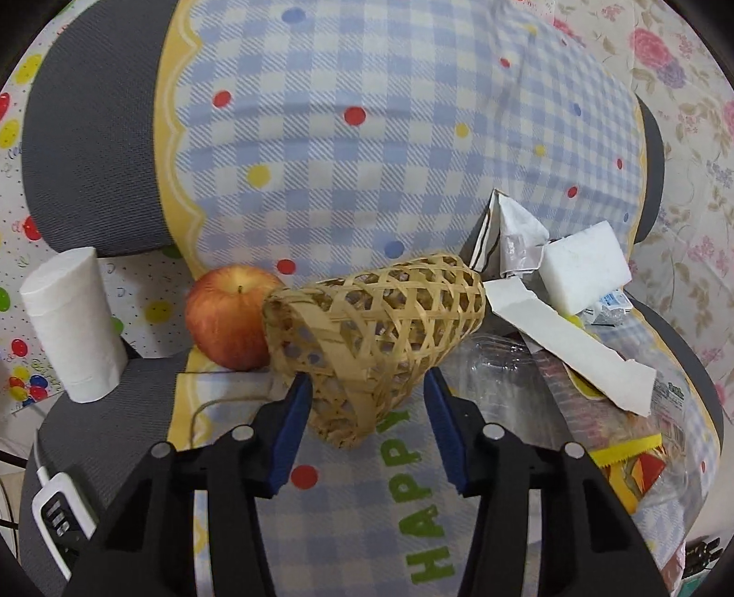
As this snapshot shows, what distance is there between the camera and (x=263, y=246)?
0.19 m

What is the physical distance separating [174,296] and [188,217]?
244 millimetres

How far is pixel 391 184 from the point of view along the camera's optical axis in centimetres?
17.6

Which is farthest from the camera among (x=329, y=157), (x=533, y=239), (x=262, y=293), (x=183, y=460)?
(x=533, y=239)

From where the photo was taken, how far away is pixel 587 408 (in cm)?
12.1

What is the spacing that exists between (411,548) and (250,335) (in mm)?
156

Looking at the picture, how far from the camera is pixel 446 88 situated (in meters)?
0.14

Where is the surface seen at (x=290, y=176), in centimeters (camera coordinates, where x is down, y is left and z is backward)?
(-7.6, 4.7, -16.2)

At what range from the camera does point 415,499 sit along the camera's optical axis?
0.12m

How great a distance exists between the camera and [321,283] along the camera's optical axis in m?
0.15

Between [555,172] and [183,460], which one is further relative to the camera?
[555,172]

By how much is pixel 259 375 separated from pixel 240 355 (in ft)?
0.07

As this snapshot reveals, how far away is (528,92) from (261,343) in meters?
0.29

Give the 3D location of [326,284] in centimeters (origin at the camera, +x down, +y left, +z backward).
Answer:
(-0.7, 2.1, -14.6)

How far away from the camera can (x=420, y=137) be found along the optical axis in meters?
0.16

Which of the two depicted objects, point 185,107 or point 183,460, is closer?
point 183,460

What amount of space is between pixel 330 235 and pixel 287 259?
0.04 metres

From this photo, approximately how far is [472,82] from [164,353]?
52.8 cm

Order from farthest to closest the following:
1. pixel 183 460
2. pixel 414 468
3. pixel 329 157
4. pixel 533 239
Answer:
pixel 533 239 → pixel 329 157 → pixel 414 468 → pixel 183 460

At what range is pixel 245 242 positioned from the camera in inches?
7.36

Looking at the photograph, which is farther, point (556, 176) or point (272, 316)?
point (556, 176)

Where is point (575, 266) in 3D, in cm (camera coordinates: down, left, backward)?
(-3.2, -19.2, -21.1)

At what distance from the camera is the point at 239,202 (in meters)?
0.17
